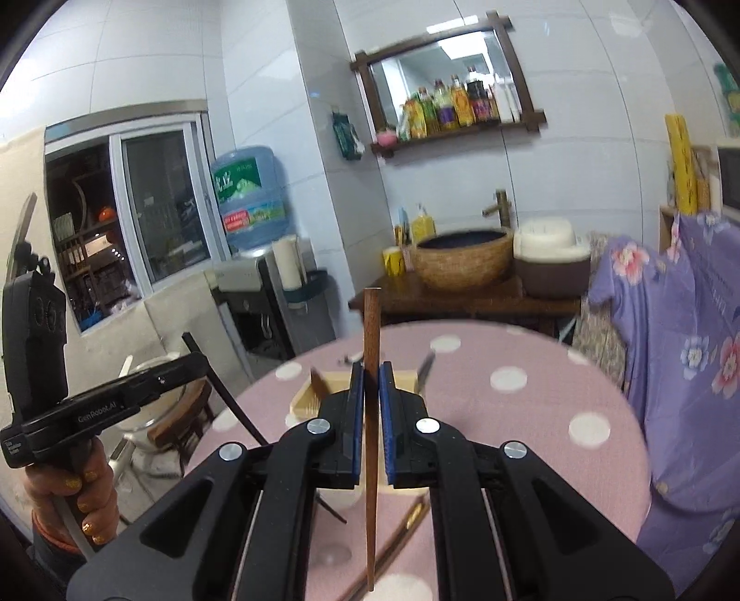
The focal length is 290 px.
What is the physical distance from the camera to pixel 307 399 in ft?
1.049

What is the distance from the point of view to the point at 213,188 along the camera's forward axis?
1068mm

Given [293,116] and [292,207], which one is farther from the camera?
[292,207]

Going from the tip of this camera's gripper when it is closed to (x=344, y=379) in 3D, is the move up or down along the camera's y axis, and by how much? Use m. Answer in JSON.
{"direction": "down", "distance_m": 0.062}

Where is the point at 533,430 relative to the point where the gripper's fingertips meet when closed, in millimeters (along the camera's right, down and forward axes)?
(238, 158, 208)

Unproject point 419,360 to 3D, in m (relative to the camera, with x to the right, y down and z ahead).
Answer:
(0.104, 0.133, 0.595)

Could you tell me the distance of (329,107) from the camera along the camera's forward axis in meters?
0.951

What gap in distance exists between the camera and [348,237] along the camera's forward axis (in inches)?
42.26

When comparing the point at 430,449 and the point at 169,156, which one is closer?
the point at 430,449

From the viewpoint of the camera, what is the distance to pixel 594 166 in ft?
2.526

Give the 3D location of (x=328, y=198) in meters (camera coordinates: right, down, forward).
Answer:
(-0.157, -0.367, 0.992)

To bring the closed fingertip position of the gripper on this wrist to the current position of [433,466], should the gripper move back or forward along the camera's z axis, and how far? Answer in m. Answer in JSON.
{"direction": "back", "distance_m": 0.061}

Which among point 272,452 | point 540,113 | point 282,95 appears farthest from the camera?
point 282,95

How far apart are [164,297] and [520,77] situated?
163.3cm

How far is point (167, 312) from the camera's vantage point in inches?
35.34

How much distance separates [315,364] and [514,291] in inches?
24.03

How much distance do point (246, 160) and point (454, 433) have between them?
105.9 centimetres

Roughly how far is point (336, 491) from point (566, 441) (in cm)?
33.1

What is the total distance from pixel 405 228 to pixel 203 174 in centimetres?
97.3

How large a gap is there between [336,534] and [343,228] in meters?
0.968

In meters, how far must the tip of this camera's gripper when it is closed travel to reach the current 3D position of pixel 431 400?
0.383

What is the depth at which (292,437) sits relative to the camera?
73 millimetres

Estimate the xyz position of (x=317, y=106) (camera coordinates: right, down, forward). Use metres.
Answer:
(-0.202, -0.734, 0.892)

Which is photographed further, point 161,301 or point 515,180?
point 515,180

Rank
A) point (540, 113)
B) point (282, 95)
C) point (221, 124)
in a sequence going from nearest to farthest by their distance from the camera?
point (540, 113), point (282, 95), point (221, 124)

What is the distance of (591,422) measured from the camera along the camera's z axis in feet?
0.980

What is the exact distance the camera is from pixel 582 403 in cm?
33.9
